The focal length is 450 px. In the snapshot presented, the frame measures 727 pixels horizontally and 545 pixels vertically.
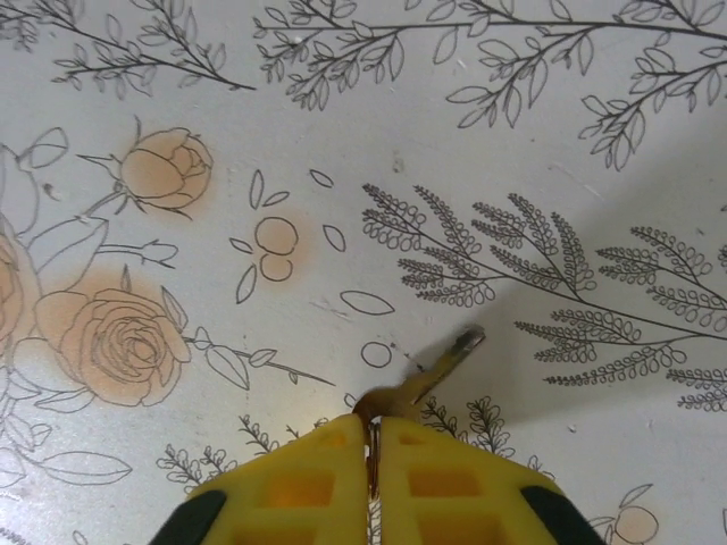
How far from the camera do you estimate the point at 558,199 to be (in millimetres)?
88

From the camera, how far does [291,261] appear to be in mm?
92

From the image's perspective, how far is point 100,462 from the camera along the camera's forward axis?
3.91 inches

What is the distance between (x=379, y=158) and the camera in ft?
0.290

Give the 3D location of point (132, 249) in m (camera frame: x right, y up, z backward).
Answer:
(-0.049, 0.005, -0.093)

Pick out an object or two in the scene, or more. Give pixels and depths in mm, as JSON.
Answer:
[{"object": "flowered table", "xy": [172, 170], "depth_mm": 90}, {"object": "key", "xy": [423, 376], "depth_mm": 94}]

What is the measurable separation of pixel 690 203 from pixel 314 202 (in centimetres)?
7.5

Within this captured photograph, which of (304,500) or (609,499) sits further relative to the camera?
(609,499)

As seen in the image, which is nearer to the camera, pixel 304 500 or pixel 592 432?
pixel 304 500

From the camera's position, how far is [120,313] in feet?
0.310

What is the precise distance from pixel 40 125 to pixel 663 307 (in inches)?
5.24

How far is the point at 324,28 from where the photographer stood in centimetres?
8.5

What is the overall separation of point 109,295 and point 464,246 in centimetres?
7.5

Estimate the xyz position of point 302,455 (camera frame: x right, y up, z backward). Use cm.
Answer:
(-1.1, -3.1, -7.4)

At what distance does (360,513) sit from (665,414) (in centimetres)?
7.3

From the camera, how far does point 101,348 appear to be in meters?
0.096

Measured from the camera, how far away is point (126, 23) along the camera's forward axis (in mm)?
87
